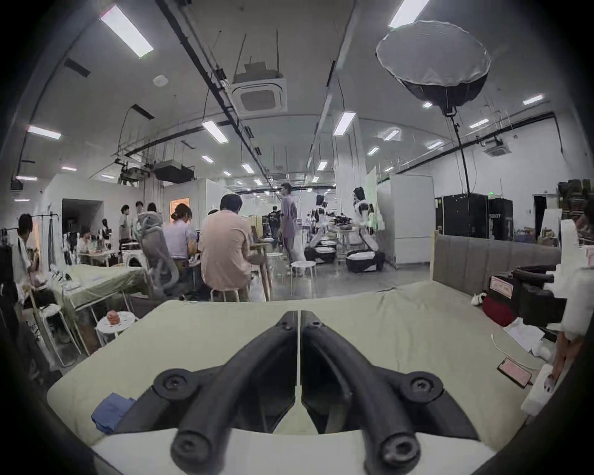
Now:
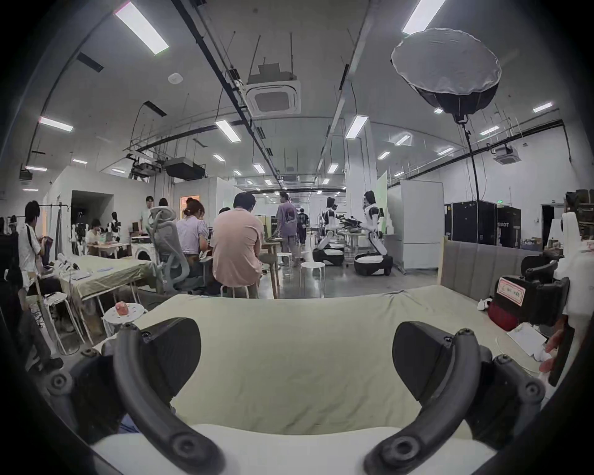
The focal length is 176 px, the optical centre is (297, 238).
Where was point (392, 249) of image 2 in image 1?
[383, 245]
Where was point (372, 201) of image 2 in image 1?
[362, 197]
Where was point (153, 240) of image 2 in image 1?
[142, 246]
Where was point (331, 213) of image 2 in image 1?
[321, 211]
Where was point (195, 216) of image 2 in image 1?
[183, 220]
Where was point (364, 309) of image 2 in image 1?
[355, 308]
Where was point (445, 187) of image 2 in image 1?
[435, 181]
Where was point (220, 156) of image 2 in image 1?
[209, 157]
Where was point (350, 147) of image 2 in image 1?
[339, 144]
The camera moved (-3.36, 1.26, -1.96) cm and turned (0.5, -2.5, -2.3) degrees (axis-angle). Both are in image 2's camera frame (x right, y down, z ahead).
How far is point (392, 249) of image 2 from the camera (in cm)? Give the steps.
Match in image 1: (383, 245)
Lens distortion: too large to triangulate
Depth ≈ 345.1 cm
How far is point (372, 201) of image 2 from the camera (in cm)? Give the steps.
Match in image 1: (362, 197)
Lens distortion: small
Corrected for the turn = (362, 197) rotated by (-0.5, 2.5, 2.3) degrees = (372, 201)
Parallax in x = 372 − 372 = 0 px, too small to triangulate
Depth ≈ 302.2 cm
